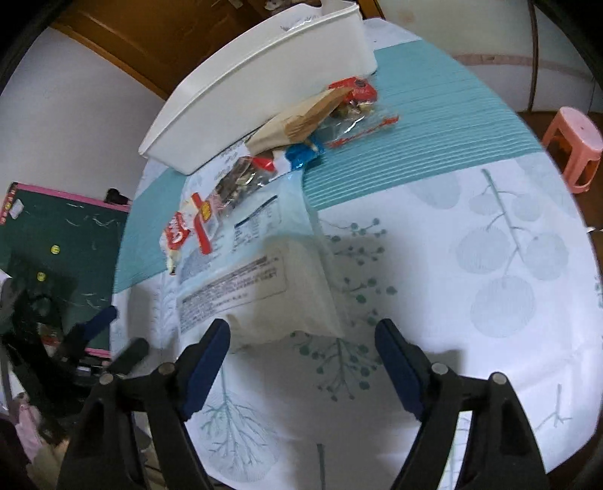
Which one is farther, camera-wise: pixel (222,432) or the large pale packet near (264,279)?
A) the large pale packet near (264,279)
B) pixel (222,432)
B
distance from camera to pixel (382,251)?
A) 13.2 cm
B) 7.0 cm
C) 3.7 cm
A
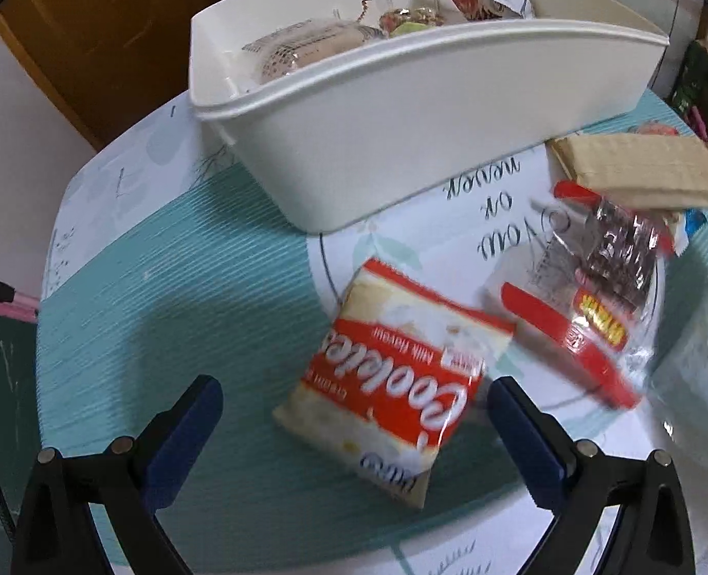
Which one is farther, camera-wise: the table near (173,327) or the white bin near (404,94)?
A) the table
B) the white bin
A
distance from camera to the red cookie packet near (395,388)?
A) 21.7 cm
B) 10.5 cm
B
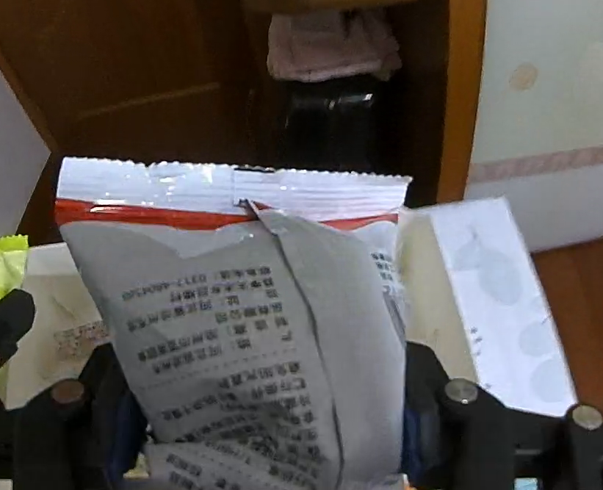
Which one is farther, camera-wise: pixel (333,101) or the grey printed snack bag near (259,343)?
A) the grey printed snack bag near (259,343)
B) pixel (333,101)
B
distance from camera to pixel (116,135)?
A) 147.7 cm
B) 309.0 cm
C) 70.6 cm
A
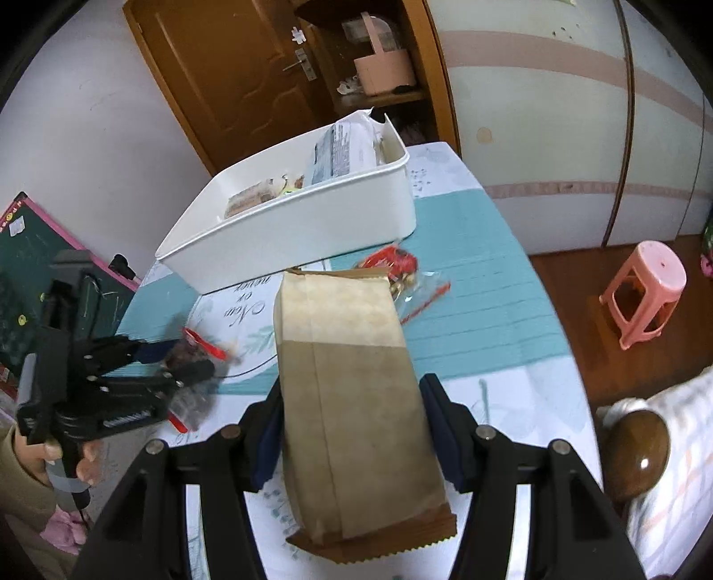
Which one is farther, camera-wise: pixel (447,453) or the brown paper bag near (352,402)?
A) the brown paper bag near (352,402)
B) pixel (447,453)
A
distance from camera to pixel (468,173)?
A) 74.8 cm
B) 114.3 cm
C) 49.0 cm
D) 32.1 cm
D
